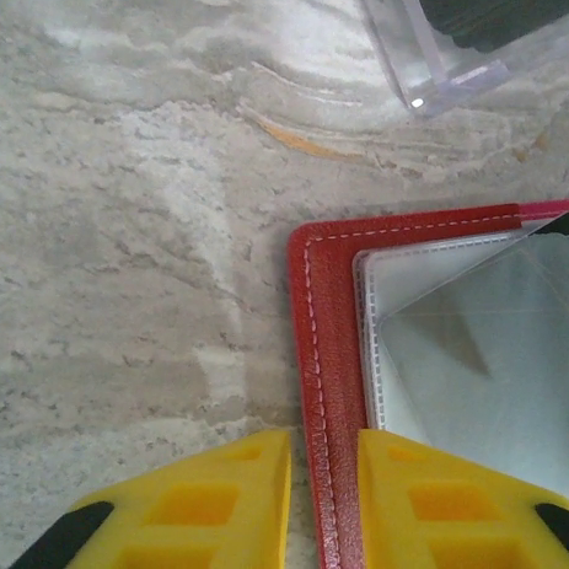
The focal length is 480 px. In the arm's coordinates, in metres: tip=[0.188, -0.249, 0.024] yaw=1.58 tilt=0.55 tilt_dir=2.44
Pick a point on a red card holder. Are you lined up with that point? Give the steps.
Red card holder: at (323, 250)
Going straight down, the gripper lands at: (312, 444)
Gap right in the picture ≈ 0.002 m
Gap up in the picture ≈ 0.040 m
Picture right, in the arm's axes = (cos(yaw), sin(yaw)) = (cos(1.58), sin(1.58)) = (-0.009, 1.000)
Picture up, in the arm's axes = (-sin(yaw), cos(yaw)) = (-1.000, -0.009)
Move = gap right · picture right + gap up · picture up = 0.002 · (-0.009, 1.000) + 0.040 · (-1.000, -0.009) = (-0.040, 0.002) m
Goal = tip + move = (0.188, -0.249) + (-0.040, 0.002) = (0.148, -0.247) m
Length of the move = √((-0.040)² + 0.002²) = 0.040 m
Lined up (within 0.02 m)? 0.040 ≥ 0.02, so no
